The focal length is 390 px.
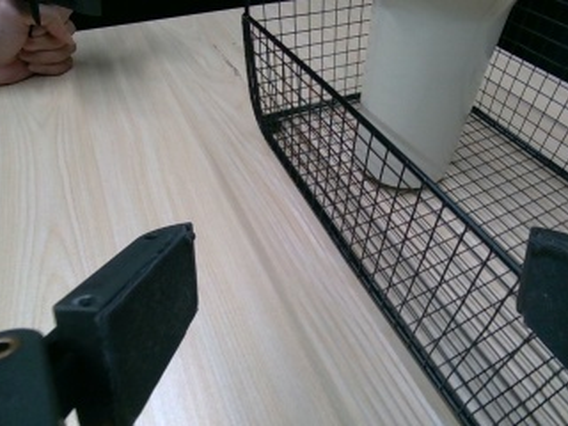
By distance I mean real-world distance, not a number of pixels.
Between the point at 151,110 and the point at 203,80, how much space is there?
0.073 metres

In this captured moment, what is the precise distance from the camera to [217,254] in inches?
10.36

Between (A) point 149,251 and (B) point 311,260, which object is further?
(B) point 311,260

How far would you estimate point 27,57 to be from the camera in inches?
16.34

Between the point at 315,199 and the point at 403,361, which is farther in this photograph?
the point at 315,199

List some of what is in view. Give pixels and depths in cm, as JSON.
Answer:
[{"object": "tumbler", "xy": [426, 80], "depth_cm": 22.3}]

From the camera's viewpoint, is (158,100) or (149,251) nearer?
(149,251)

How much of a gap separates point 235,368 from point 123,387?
6.01 inches

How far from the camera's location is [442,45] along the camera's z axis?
0.674 feet

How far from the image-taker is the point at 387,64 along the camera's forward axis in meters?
0.231

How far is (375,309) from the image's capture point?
230mm

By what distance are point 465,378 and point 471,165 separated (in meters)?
0.187

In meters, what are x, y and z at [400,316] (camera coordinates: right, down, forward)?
(0.067, 0.059, 0.215)

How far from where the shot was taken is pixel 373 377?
0.202 metres

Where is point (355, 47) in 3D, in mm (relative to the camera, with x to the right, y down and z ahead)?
(93, -212, 485)

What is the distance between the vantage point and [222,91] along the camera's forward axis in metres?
0.413

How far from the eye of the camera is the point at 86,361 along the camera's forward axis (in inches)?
2.49

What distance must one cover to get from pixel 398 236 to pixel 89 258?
0.208 metres
